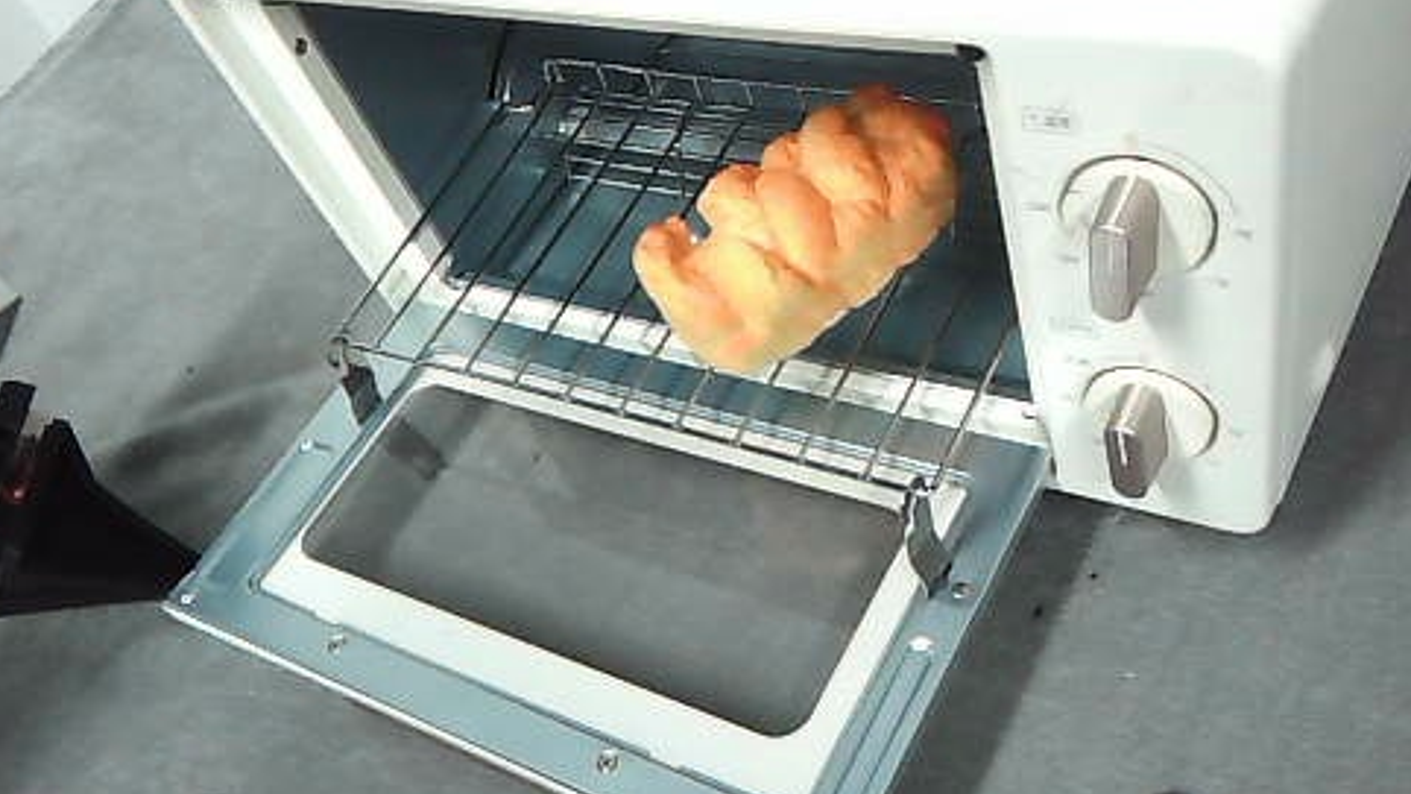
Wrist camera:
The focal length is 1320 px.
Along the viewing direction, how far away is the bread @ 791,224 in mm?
396

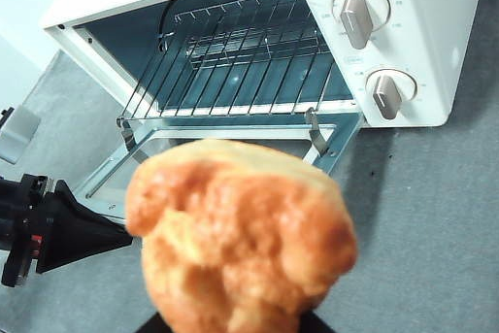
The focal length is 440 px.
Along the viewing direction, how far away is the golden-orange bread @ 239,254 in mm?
82

